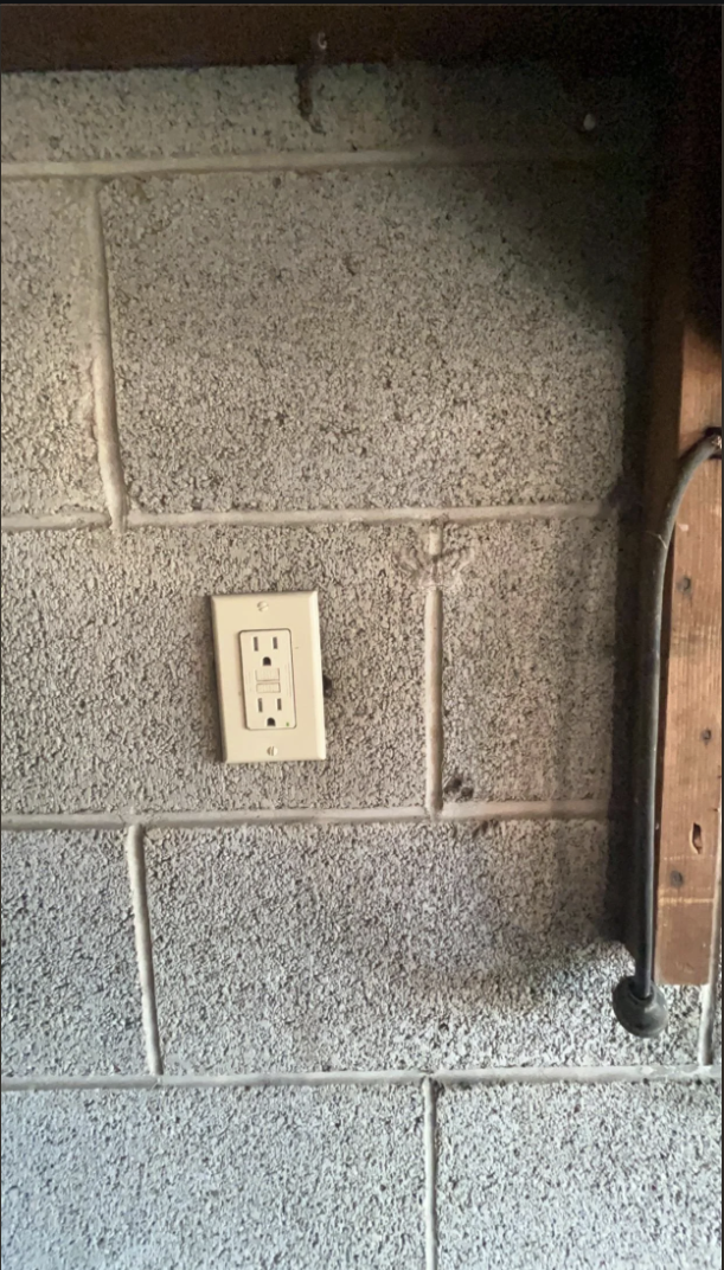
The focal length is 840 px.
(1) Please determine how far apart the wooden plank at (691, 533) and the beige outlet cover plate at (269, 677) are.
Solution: approximately 29.0 cm
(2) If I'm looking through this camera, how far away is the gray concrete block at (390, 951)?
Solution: approximately 60.2 cm
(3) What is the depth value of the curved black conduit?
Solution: approximately 55.8 cm
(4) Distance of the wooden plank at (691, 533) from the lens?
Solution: approximately 53.0 cm
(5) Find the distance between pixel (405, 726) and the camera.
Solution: approximately 58.6 cm
